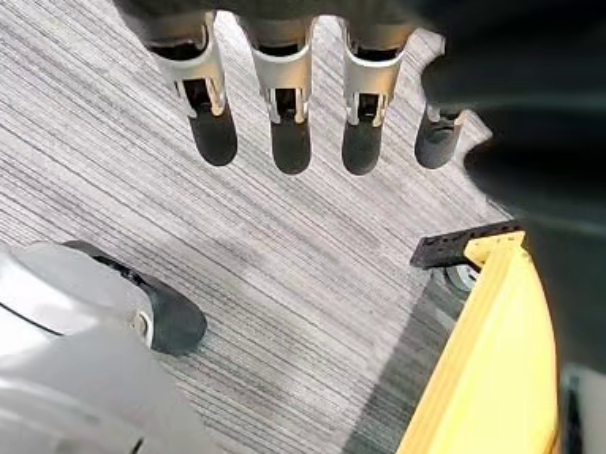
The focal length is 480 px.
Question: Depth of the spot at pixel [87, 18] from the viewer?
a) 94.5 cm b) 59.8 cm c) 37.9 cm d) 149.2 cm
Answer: b)

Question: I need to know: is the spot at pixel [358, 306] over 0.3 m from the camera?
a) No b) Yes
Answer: b)

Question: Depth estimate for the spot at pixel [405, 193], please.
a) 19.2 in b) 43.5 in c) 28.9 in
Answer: c)

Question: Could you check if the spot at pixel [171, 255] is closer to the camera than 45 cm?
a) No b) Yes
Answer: a)

